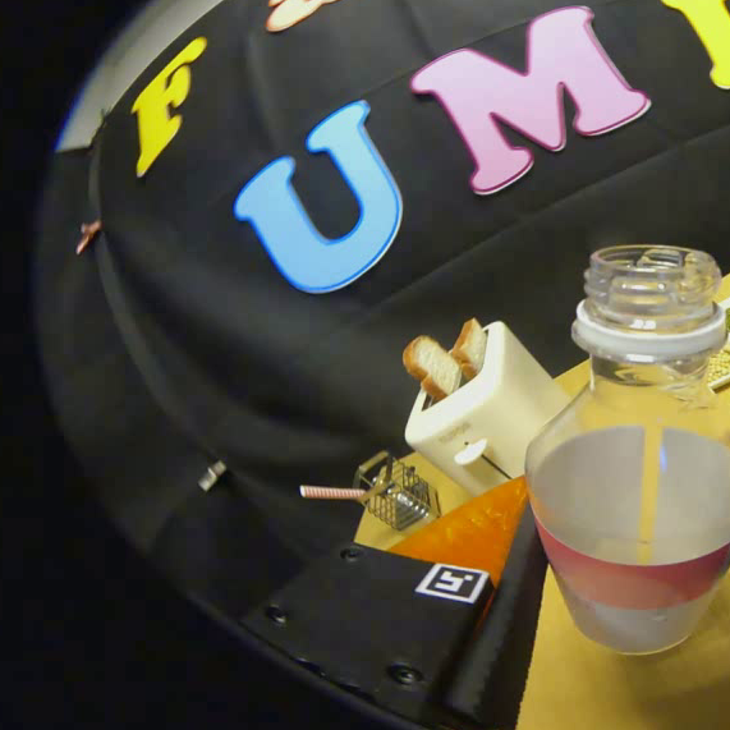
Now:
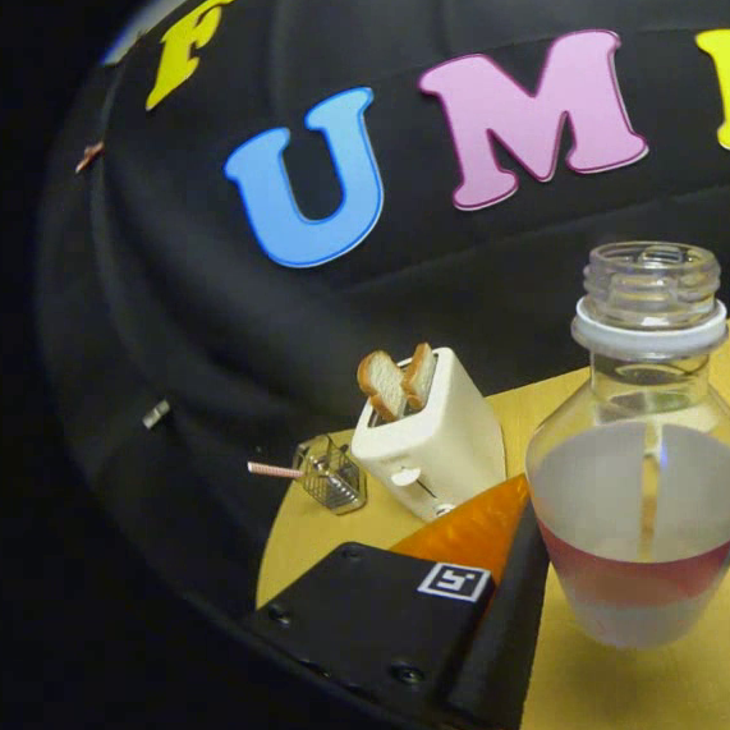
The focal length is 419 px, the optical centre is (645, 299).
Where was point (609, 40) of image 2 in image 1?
[581, 13]
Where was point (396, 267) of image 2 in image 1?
[432, 263]
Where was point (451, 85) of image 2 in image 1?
[443, 80]
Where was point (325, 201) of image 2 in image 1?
[343, 217]
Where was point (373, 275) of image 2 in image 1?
[406, 283]
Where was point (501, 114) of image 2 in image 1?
[499, 97]
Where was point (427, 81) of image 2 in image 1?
[418, 82]
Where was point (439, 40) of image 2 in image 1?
[419, 45]
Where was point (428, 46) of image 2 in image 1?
[411, 52]
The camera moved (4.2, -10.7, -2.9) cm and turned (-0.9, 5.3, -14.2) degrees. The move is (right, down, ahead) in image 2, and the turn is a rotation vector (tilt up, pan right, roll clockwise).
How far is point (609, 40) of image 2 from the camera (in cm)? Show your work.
Match in image 1: (581, 13)
Lens distortion: too large to triangulate
Depth ≈ 62.3 cm
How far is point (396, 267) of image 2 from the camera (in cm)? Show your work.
Match in image 1: (432, 263)
Lens distortion: too large to triangulate
Depth ≈ 61.8 cm
